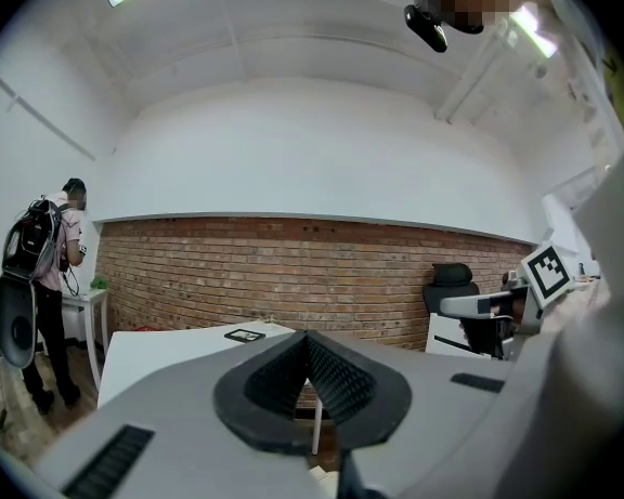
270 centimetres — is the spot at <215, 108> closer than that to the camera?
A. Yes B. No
A
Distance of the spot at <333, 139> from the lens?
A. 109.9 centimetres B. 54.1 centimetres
A
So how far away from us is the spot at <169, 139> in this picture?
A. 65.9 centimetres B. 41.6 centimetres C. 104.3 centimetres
C
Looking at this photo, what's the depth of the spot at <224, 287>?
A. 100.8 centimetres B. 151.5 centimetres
A
